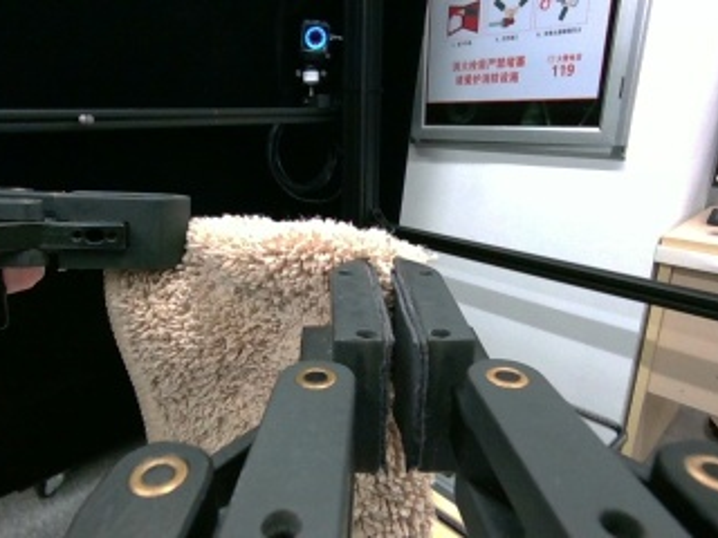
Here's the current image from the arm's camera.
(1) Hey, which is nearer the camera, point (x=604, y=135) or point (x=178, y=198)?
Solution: Closer: point (x=178, y=198)
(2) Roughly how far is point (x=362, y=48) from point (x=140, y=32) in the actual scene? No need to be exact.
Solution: Approximately 0.54 m.
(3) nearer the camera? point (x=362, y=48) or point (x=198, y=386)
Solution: Point (x=198, y=386), it seems.
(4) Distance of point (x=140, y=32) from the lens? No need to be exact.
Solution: Roughly 1.05 m.
